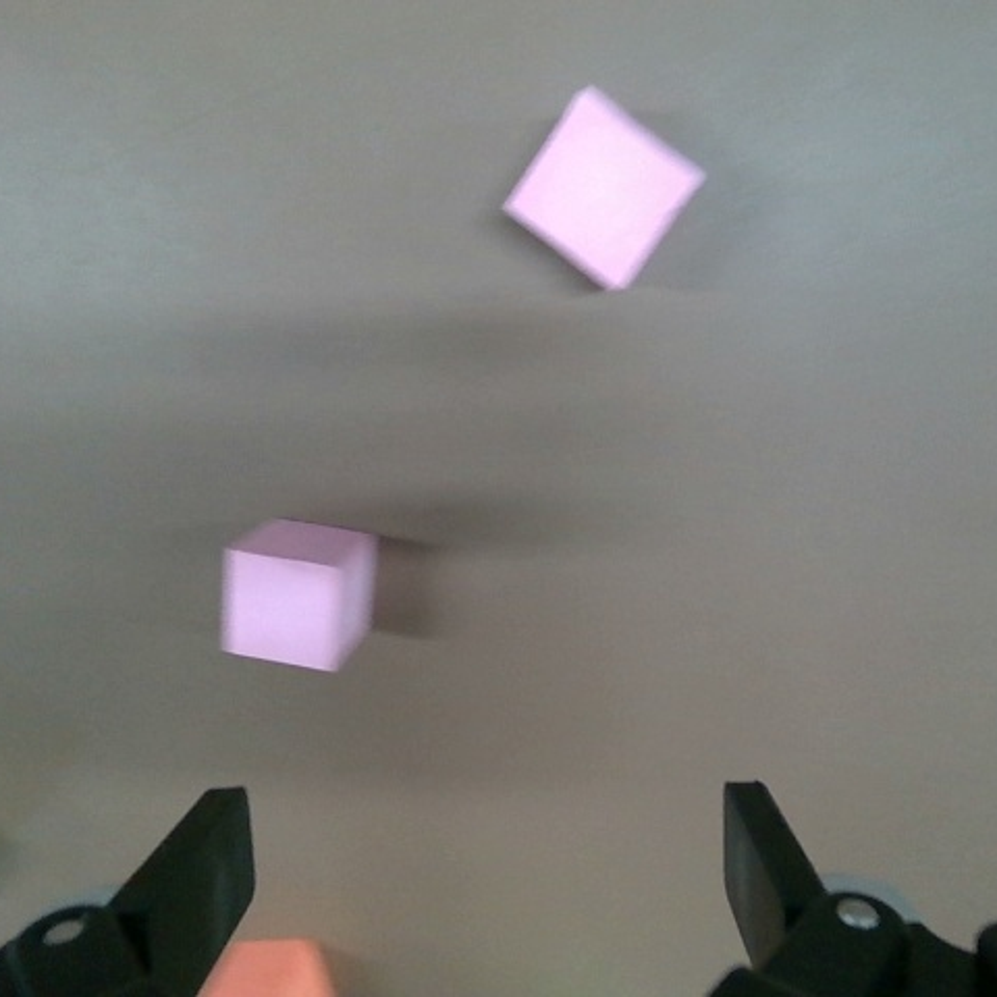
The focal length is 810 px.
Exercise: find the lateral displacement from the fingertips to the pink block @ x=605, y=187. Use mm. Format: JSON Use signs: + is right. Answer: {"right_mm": 41}
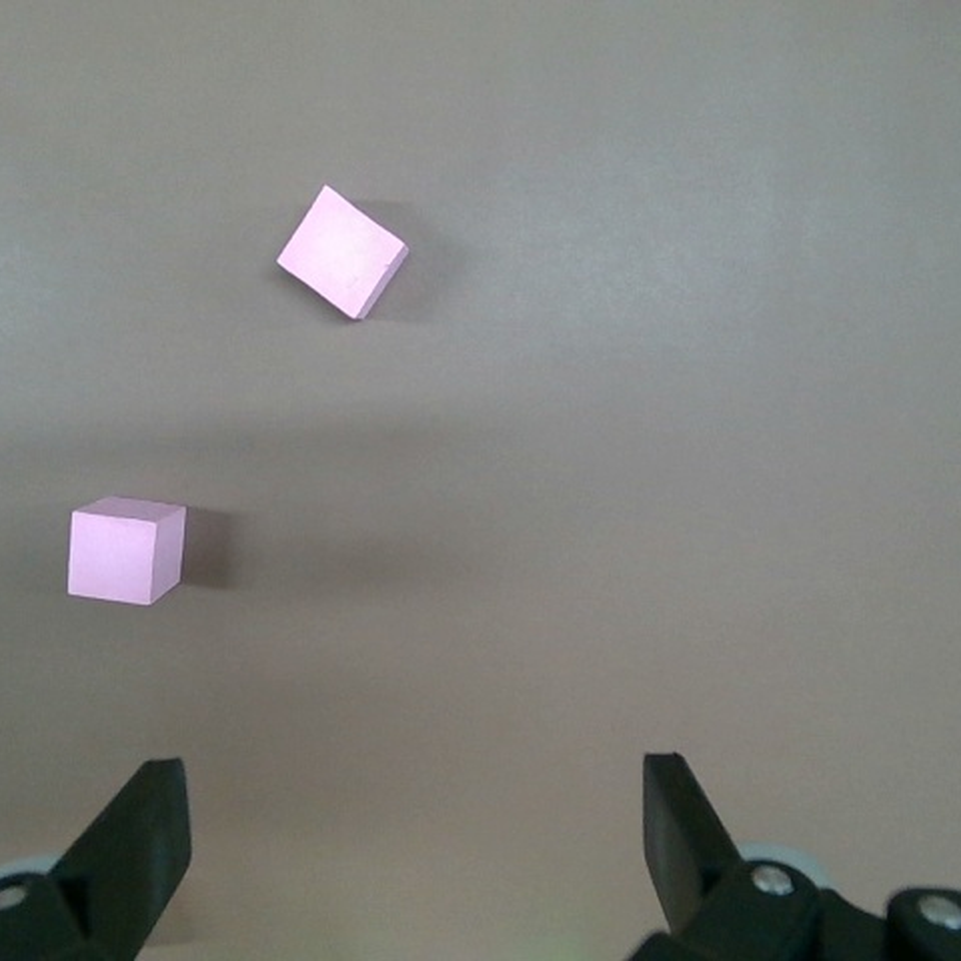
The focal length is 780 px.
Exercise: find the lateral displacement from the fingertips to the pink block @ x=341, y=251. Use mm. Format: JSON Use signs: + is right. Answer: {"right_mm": -72}
